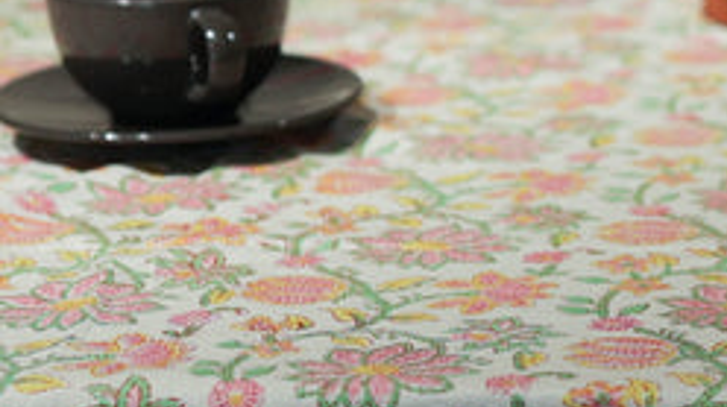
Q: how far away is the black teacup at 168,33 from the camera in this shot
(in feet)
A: 4.7 feet
